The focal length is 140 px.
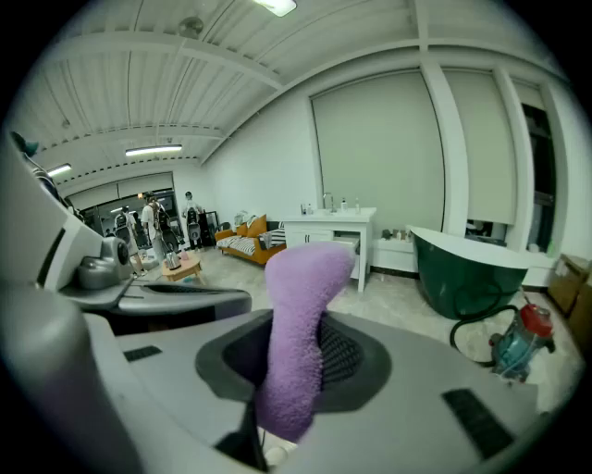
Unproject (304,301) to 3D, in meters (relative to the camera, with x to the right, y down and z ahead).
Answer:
(0.004, 0.041, 0.086)

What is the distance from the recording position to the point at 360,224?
116.2cm

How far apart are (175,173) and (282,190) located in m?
3.783

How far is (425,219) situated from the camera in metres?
1.266

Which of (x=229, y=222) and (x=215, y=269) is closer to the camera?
(x=215, y=269)

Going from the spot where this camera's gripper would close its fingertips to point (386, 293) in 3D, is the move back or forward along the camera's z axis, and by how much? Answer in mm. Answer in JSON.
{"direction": "forward", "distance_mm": 1137}

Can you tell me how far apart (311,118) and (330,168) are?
0.794m

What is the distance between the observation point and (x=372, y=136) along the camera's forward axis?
1337mm

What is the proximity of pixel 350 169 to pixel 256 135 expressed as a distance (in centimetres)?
181.0

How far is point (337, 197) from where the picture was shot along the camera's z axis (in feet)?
6.087

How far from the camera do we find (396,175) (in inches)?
52.48

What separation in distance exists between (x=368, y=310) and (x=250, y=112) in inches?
129.16

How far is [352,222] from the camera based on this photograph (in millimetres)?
1196

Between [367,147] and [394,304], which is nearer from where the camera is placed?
[394,304]

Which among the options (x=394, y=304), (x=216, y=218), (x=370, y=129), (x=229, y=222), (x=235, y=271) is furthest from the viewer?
(x=216, y=218)

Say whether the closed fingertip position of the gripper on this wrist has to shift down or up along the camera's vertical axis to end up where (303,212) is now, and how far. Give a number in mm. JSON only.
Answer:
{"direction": "up", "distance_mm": 398}

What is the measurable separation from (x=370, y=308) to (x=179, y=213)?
505.0 centimetres

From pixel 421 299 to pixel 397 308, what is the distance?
1.009 ft

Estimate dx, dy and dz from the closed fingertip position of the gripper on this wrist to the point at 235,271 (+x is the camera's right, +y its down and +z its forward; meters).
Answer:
(-1.005, 0.485, 2.013)

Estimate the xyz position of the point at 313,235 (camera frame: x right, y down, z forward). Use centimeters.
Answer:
(16.4, -3.1, 150.0)

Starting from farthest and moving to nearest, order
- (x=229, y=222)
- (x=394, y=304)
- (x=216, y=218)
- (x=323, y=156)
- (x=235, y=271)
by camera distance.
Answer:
(x=216, y=218)
(x=229, y=222)
(x=235, y=271)
(x=323, y=156)
(x=394, y=304)

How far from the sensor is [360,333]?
0.062 meters

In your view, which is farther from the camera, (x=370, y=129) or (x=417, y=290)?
(x=370, y=129)

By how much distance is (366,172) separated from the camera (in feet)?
5.004

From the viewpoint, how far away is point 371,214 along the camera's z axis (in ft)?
4.005

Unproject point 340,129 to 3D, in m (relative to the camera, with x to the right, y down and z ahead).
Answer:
(0.562, -1.434, 1.514)

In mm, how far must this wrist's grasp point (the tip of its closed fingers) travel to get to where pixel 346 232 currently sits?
1371
